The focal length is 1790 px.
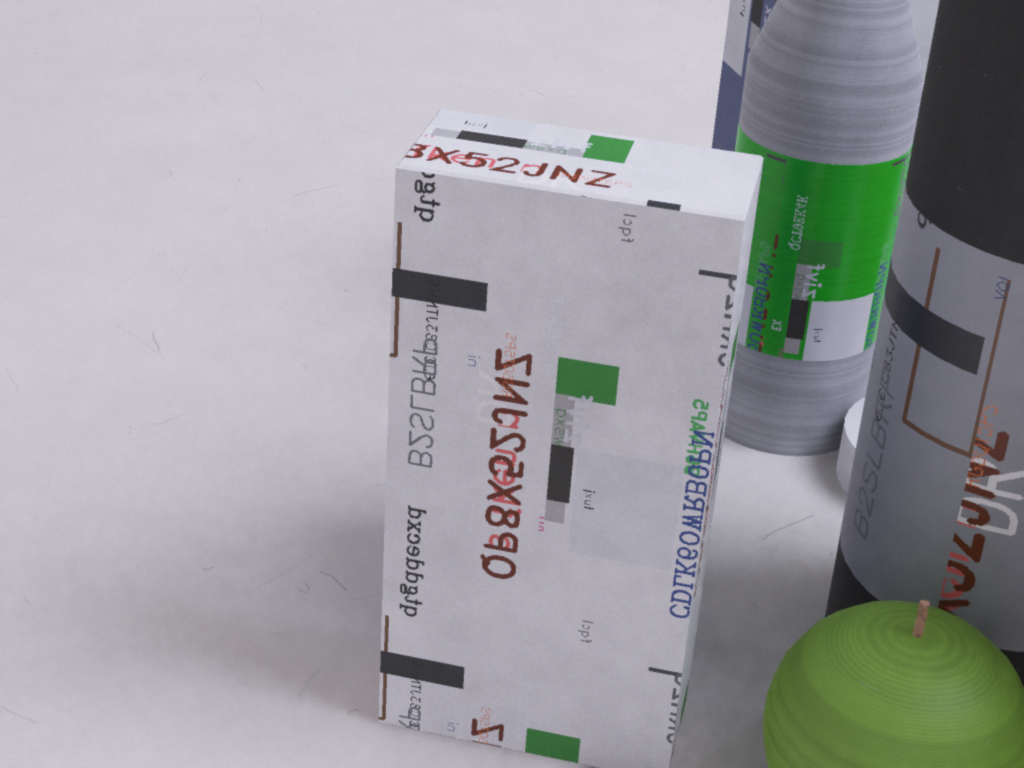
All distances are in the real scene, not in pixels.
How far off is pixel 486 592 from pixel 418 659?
33 millimetres

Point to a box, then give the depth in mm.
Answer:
[556,431], 452 mm

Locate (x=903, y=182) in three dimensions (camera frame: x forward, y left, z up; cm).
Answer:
(61.6, -13.5, 6.9)

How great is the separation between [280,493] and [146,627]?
83mm

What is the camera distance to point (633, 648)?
479mm

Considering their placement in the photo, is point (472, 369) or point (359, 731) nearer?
point (472, 369)

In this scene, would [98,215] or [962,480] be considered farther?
[98,215]

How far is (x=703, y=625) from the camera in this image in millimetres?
562

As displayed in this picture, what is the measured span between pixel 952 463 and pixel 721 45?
603mm

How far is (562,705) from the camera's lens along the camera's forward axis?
0.49 metres

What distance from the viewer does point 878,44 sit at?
582mm

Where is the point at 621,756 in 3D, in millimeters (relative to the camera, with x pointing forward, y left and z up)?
(498, -30, -104)

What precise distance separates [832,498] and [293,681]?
21.0 cm

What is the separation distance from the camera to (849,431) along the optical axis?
633mm

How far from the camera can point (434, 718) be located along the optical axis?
50.7cm

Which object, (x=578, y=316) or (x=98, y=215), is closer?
(x=578, y=316)

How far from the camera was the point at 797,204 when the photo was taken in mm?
605

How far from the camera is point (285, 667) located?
0.53 metres
